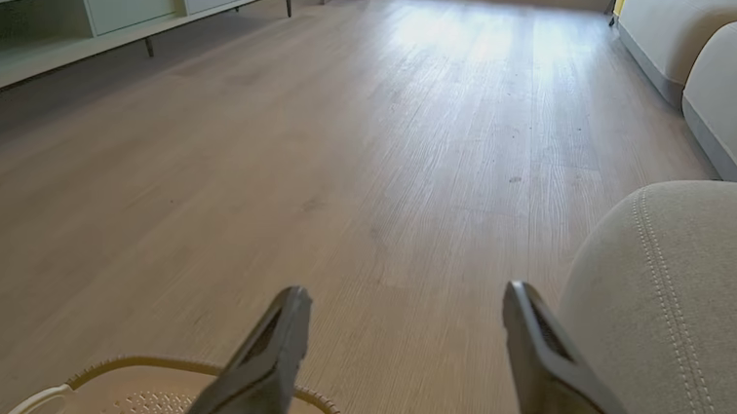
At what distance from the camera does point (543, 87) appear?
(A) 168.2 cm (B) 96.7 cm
(A) 168.2 cm
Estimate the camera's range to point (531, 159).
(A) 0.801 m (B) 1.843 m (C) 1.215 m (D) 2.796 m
(C) 1.215 m
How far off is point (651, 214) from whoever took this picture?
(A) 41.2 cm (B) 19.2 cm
(A) 41.2 cm
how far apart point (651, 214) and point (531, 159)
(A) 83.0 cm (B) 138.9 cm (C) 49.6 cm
(A) 83.0 cm
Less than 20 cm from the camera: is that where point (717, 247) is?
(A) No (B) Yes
(A) No
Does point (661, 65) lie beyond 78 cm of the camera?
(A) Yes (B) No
(A) Yes
